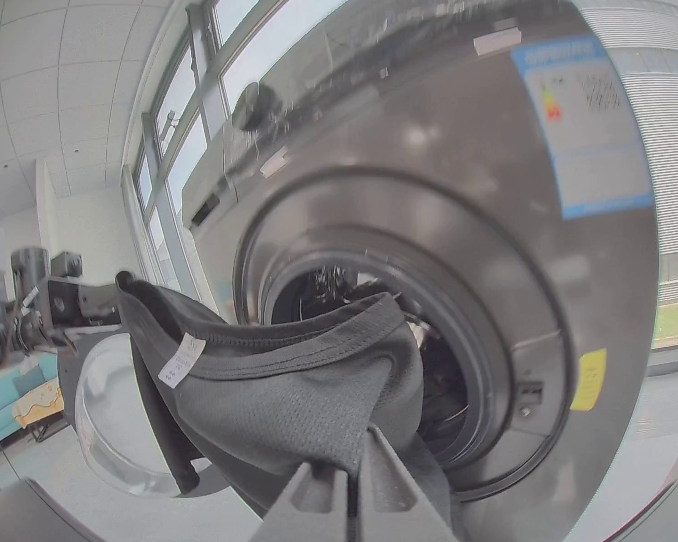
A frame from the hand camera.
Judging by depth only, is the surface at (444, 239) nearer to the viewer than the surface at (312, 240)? yep
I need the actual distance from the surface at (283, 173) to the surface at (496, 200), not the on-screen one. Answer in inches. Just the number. 7.6
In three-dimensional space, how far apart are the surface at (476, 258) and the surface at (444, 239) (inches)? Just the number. 1.1
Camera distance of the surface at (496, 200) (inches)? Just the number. 5.2
